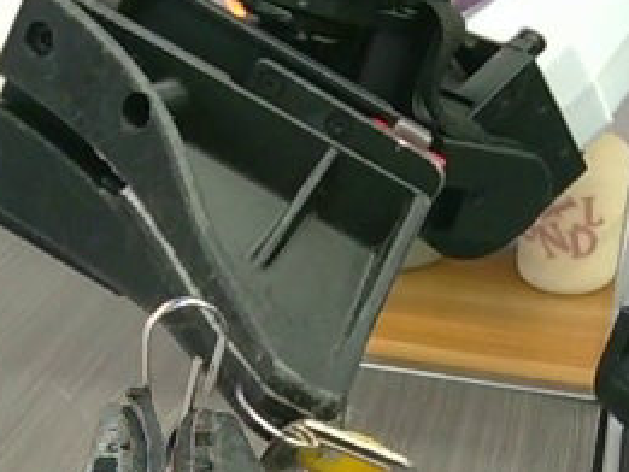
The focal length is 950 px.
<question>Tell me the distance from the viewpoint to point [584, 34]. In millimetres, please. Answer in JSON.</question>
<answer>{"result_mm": 333}</answer>
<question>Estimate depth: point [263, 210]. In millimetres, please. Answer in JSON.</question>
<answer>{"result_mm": 195}</answer>
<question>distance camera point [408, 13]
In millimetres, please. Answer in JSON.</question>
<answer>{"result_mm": 288}</answer>
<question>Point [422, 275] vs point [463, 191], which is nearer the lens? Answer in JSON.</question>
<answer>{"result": "point [463, 191]"}</answer>
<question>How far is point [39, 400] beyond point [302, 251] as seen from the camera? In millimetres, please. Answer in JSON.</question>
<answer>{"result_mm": 516}</answer>
